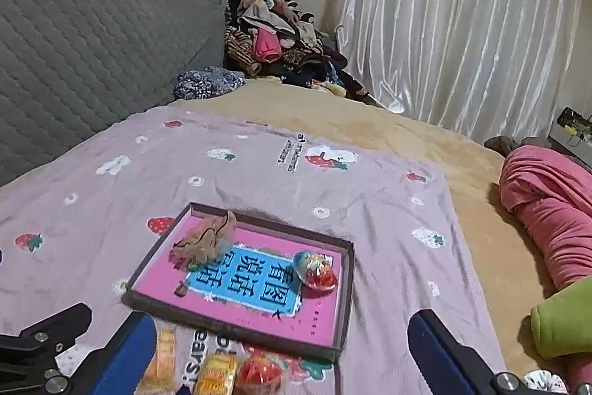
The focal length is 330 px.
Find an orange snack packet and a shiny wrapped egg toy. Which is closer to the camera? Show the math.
Orange snack packet: at (163, 359), depth ≈ 33.3 cm
Shiny wrapped egg toy: at (314, 269), depth ≈ 47.1 cm
Depths: 33.3 < 47.1
Answer: orange snack packet
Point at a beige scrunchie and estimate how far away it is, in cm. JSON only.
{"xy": [208, 241], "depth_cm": 48.1}
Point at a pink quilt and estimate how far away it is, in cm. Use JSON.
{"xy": [565, 207], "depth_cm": 61.1}
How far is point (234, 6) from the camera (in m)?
1.745
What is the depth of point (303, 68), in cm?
182.3
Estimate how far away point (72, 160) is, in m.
0.660
